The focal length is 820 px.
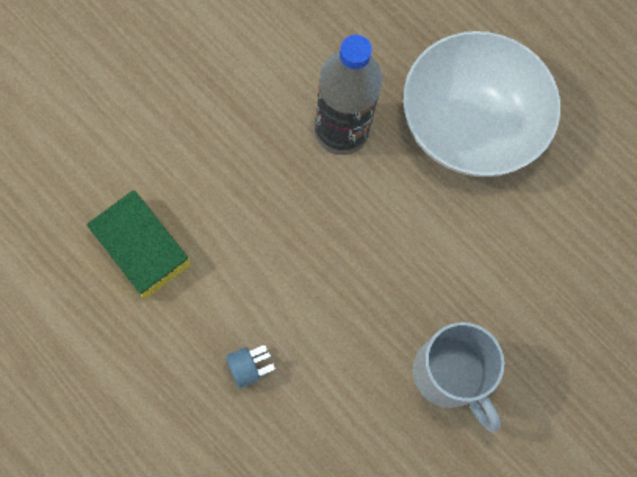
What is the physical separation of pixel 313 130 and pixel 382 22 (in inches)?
6.59

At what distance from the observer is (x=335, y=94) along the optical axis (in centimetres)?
82.4

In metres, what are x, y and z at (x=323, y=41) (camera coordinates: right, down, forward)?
(0.005, -0.240, 0.997)

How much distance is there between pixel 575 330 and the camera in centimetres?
91.0

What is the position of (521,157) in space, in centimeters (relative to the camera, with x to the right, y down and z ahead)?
(23.0, -9.2, 93.5)

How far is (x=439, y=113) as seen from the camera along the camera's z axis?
97.1 cm

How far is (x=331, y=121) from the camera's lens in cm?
87.7

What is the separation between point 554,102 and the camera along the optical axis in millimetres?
930

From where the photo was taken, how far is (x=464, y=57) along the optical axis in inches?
38.15

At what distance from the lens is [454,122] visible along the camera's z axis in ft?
3.180

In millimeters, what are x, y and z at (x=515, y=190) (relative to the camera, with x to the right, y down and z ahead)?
(228, -56, 953)

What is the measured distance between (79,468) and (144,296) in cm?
19.3

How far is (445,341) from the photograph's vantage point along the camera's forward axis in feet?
2.938

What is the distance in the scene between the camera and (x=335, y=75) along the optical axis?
0.812m

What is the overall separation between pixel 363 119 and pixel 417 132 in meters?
0.092

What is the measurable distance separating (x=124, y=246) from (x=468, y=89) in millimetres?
444

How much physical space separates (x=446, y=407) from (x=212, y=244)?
1.030 ft
